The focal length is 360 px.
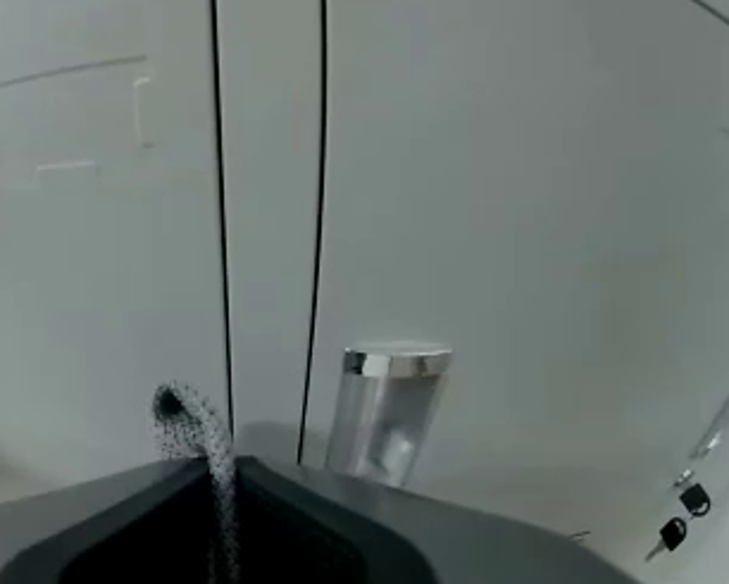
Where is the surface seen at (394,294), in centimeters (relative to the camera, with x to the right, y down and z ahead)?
(1.0, 0.1, 13.0)

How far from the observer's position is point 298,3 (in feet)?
0.274

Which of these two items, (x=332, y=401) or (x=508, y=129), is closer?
(x=508, y=129)

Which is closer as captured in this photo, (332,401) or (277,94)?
(277,94)

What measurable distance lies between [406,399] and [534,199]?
0.090 metres

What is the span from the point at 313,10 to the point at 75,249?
110 mm

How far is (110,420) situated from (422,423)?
143 mm

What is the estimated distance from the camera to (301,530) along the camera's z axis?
0.074 meters

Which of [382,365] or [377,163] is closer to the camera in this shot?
[377,163]

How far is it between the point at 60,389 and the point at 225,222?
114 mm

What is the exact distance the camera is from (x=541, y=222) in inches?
5.12

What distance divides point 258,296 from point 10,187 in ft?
0.327

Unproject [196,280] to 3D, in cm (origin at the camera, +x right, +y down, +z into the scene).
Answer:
(-5.6, -0.4, 11.2)

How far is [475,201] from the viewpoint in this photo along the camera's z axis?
121 millimetres

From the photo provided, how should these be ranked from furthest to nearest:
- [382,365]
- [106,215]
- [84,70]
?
[382,365] → [106,215] → [84,70]

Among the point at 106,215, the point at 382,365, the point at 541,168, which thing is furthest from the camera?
the point at 382,365

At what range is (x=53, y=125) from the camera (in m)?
0.078

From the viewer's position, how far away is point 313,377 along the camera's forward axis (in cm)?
14.0

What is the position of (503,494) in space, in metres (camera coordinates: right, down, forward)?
(0.088, 0.117, 0.208)

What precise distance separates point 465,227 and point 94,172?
0.124 m

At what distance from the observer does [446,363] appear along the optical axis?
149mm

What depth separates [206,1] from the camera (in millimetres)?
77

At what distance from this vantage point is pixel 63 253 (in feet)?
0.315
